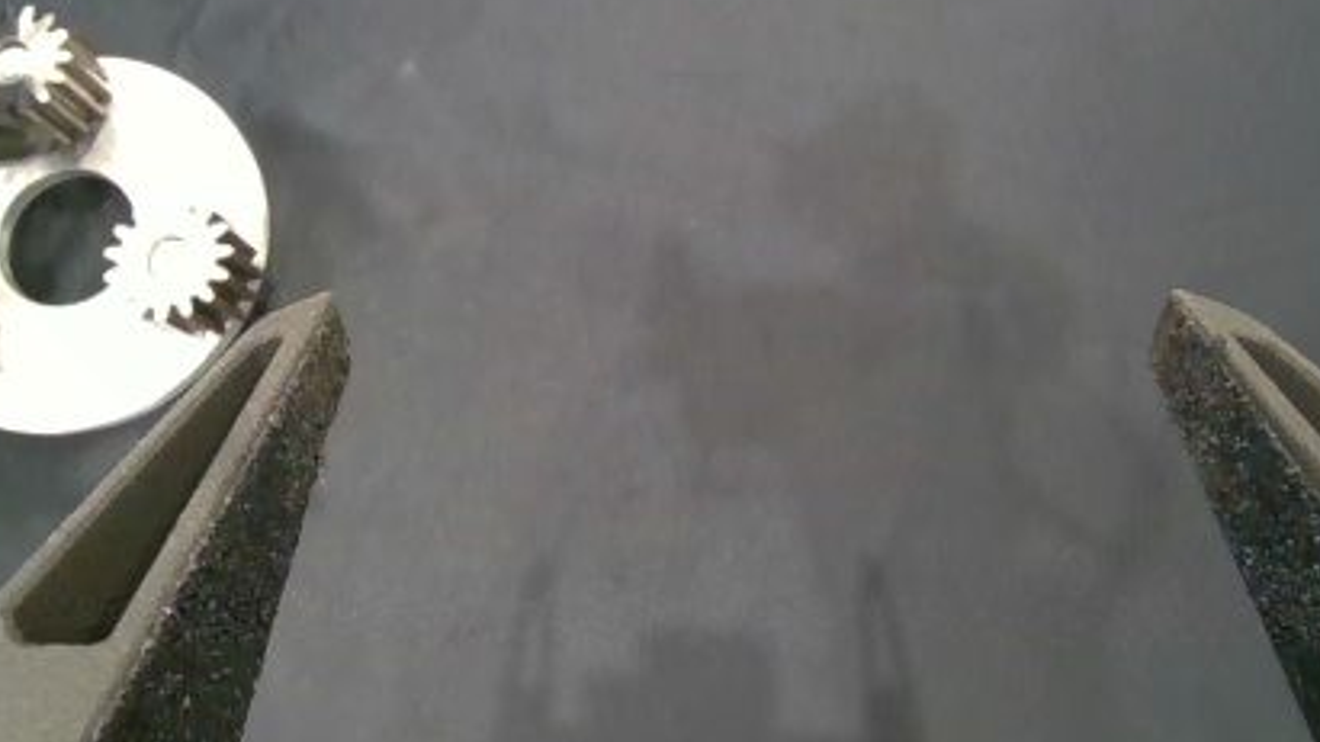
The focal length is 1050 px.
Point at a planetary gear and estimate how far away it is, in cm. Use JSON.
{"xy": [184, 265], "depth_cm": 32.8}
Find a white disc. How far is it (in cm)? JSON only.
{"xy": [94, 361], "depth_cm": 35.2}
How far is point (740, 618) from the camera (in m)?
0.333
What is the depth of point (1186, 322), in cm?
11.7
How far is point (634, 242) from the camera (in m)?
0.362
